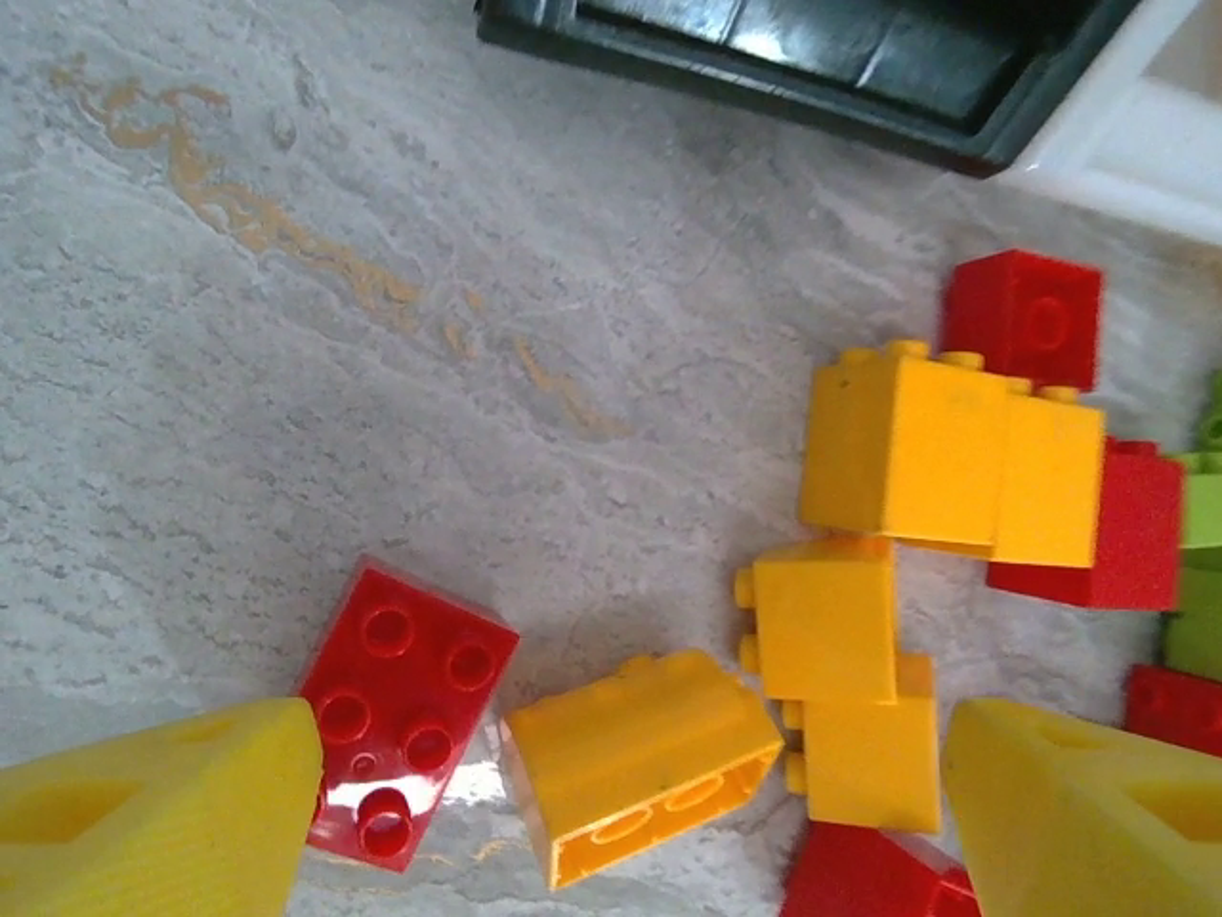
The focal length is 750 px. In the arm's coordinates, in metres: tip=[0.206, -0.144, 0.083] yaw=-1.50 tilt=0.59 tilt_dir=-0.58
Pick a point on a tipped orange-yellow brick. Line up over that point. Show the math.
Tipped orange-yellow brick: at (646, 765)
Going straight down, the gripper lands at: (525, 648)
Offset right in the image: about 0.019 m
Offset up in the image: about -0.020 m
Image right, in the arm's axes = (cos(yaw), sin(yaw)) = (cos(-1.50), sin(-1.50)) = (0.071, -0.997)
Image up, in the arm's axes = (-sin(yaw), cos(yaw)) = (0.997, 0.071)
Move = offset right * image right + offset up * image up = 0.019 * (0.071, -0.997) + (-0.020) * (0.997, 0.071) = (-0.019, -0.020) m
Target = tip + move = (0.206, -0.144) + (-0.019, -0.020) = (0.187, -0.164) m
Distance to move = sqrt((-0.019)^2 + (-0.020)^2) = 0.028 m
Lined up before moving (within 0.02 m)? 0.028 >= 0.02, so no
